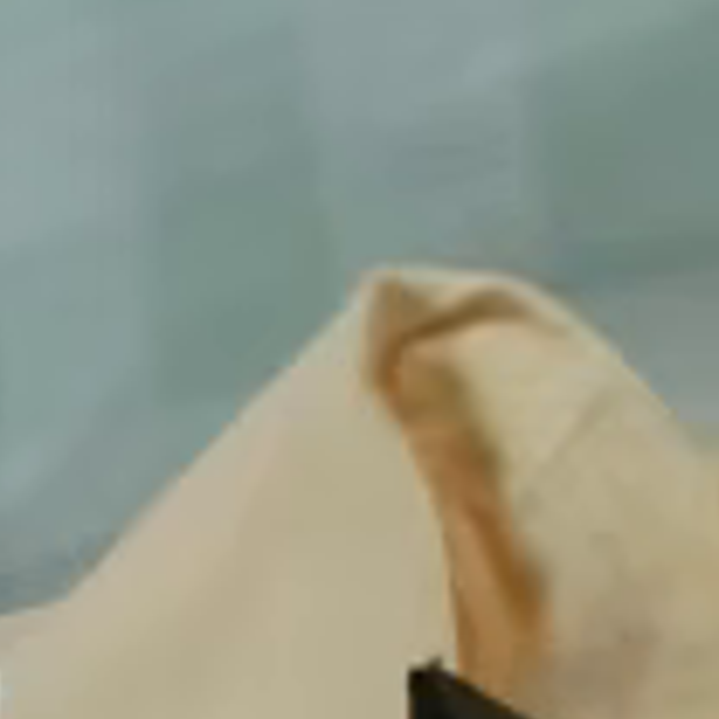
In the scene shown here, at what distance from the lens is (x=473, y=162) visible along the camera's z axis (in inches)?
10.22

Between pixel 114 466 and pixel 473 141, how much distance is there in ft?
0.290

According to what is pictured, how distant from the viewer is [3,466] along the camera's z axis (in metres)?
0.302

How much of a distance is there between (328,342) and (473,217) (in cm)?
3.1

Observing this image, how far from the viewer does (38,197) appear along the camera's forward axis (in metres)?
0.303

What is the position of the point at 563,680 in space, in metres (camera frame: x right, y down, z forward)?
(0.029, 0.046, 0.232)

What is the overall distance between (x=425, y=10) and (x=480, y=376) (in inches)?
2.59

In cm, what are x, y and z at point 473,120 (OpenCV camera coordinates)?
(1.8, -3.8, 26.0)

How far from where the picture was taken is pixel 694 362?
9.41 inches

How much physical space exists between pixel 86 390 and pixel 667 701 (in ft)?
0.407

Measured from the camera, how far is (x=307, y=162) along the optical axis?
0.274 metres

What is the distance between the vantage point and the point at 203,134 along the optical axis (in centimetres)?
28.5

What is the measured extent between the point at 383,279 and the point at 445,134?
0.085 feet

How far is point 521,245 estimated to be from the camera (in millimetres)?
254

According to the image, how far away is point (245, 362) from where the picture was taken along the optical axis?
276mm

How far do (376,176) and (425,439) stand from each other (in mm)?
50

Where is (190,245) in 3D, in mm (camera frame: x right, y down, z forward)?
(-30, -21, 284)

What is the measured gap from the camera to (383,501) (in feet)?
0.803
